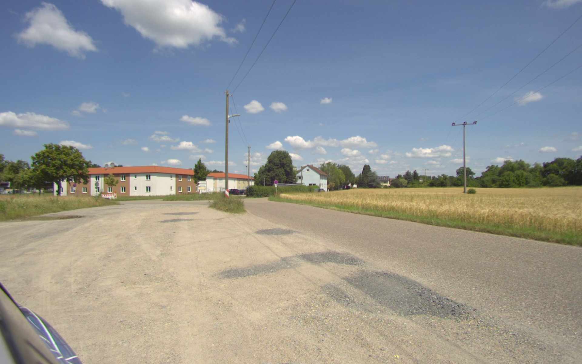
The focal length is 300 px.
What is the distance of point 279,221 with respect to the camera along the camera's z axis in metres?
12.6

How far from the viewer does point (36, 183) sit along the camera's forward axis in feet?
178

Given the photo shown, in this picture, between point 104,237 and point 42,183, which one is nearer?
point 104,237

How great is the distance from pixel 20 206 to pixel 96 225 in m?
11.2

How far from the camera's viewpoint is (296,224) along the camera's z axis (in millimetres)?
11529

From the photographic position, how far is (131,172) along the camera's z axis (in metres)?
73.5

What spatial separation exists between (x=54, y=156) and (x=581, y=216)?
208 ft

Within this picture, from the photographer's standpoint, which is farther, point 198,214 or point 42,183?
point 42,183

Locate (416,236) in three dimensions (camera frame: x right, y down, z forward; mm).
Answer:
(3463, 1440, 8092)

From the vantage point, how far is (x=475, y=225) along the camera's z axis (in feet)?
29.8

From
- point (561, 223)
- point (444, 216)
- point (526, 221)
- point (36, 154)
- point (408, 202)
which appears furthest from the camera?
point (36, 154)

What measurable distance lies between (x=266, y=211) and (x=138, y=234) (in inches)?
333

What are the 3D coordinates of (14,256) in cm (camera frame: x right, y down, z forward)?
(-648, 174, 720)

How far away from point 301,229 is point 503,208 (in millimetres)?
6884

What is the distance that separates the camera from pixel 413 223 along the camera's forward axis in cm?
1092

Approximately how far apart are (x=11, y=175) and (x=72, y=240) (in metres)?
65.1

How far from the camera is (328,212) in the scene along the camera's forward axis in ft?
54.7

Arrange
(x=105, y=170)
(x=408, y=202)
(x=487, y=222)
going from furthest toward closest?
(x=105, y=170) → (x=408, y=202) → (x=487, y=222)

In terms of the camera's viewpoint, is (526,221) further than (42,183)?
No

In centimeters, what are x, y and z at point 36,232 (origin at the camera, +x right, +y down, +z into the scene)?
(-954, 191, 1152)

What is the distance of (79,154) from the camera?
2209 inches

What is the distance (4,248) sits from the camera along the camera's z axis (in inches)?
327

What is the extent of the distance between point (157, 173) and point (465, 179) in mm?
64604
